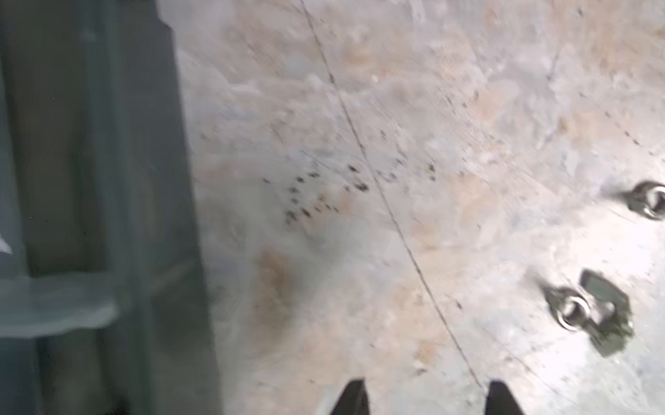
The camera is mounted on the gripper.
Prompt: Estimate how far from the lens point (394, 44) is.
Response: About 160 millimetres.

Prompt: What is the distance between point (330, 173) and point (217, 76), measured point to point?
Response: About 52 millimetres.

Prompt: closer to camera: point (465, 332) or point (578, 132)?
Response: Point (578, 132).

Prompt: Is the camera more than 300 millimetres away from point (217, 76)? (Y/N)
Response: N.

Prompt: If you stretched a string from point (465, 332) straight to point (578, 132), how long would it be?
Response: About 83 millimetres.

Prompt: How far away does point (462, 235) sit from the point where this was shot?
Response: About 170 millimetres.

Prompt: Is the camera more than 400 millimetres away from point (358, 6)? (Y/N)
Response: N.

